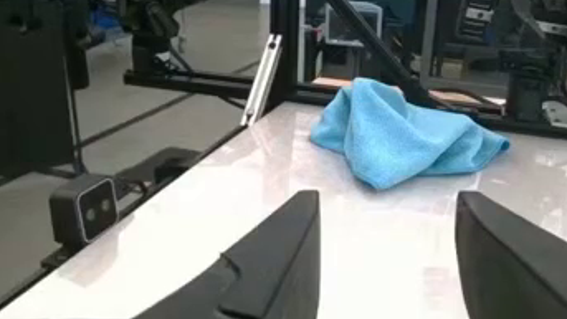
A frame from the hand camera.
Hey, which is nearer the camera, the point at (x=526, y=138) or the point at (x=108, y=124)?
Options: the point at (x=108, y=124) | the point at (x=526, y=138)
the point at (x=526, y=138)
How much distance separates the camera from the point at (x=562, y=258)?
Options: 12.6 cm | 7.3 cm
7.3 cm
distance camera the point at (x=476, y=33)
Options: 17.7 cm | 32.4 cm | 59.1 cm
59.1 cm
